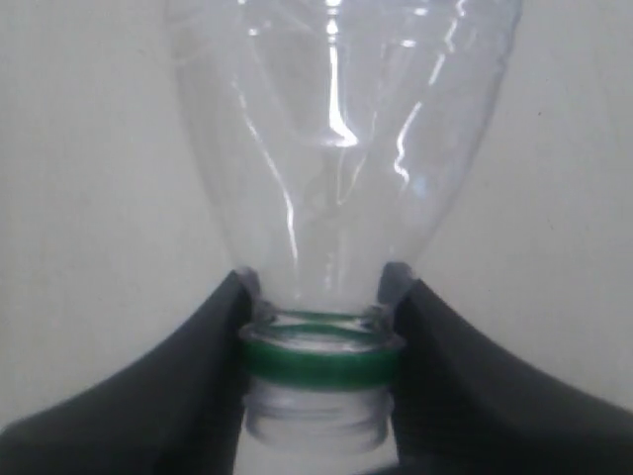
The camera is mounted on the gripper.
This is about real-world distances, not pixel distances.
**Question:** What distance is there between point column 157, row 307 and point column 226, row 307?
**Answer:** approximately 17.9 cm

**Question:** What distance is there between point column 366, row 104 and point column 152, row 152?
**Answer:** approximately 12.7 cm

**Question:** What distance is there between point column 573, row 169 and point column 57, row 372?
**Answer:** approximately 30.2 cm

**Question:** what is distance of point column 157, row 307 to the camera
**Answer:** approximately 26.8 cm

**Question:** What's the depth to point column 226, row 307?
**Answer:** approximately 10.4 cm

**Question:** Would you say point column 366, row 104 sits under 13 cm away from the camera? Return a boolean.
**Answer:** false

